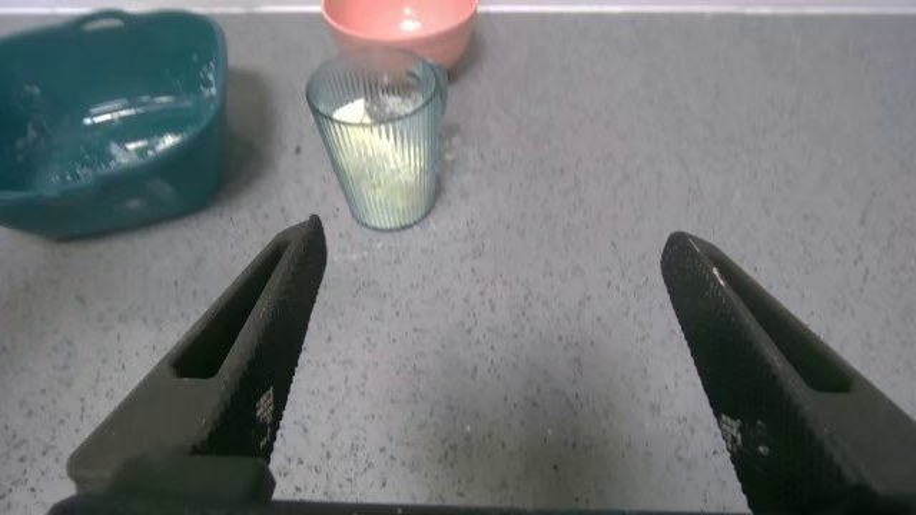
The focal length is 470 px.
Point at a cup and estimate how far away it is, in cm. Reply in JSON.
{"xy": [377, 140], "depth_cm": 28.9}
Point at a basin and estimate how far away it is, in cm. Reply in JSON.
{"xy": [57, 200], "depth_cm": 29.5}
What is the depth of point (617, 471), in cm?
26.1
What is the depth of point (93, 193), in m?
0.30
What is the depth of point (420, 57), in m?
0.32
